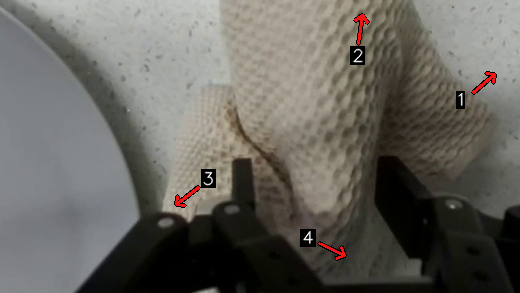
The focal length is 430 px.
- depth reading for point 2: 14.2 cm
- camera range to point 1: 22.0 cm
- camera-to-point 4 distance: 15.9 cm
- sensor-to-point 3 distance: 18.5 cm
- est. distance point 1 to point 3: 16.7 cm
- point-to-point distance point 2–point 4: 8.3 cm
